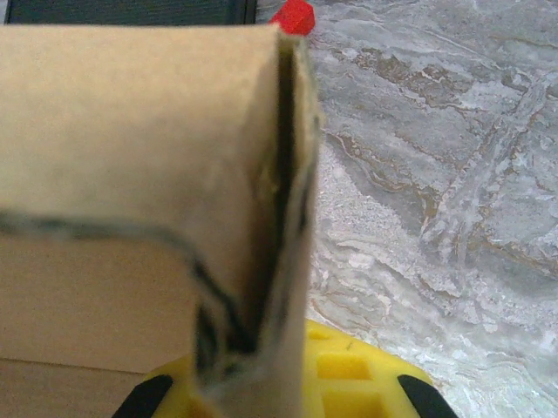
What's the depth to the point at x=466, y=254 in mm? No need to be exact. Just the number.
316
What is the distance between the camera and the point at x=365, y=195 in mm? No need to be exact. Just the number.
344
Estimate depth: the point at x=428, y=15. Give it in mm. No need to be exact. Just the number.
362
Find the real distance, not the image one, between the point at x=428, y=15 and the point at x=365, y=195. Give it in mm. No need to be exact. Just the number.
208
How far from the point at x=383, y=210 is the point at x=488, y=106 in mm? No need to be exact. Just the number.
146
